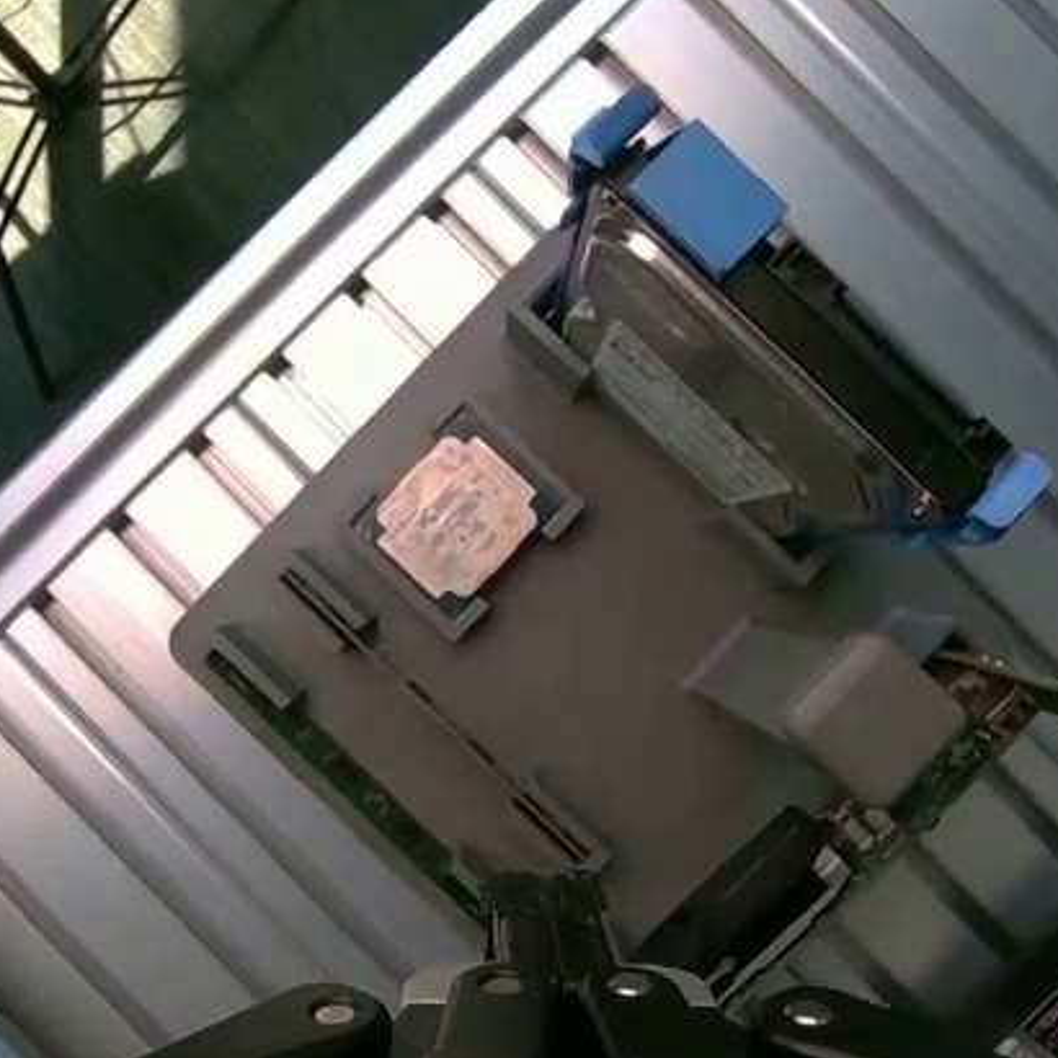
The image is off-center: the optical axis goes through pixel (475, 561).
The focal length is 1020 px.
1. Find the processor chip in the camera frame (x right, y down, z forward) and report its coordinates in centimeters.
(-0.5, -1.6, 33.9)
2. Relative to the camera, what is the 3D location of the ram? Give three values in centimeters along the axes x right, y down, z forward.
(-1.1, 5.1, 33.3)
